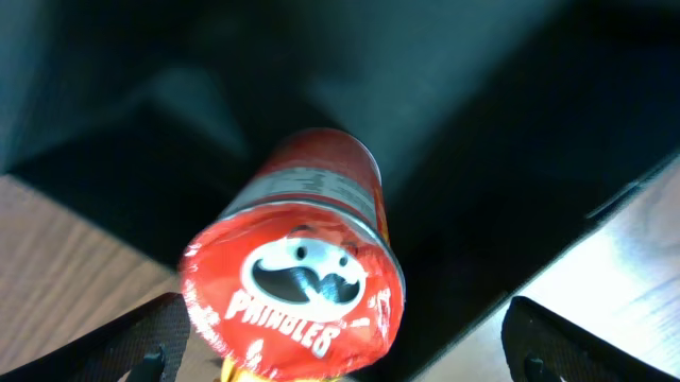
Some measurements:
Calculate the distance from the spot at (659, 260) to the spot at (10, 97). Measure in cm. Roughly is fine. About 33 centimeters.
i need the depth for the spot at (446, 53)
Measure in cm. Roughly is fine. About 17 centimeters.
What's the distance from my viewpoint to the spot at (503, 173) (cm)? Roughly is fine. About 19 centimeters.
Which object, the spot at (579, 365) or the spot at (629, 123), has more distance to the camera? The spot at (629, 123).
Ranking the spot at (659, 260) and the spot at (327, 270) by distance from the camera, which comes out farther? The spot at (659, 260).
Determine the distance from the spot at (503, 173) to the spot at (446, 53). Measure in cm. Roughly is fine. About 7 centimeters.
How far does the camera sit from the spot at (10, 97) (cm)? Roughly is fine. About 11 centimeters.
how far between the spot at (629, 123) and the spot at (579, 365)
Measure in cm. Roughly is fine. About 11 centimeters.
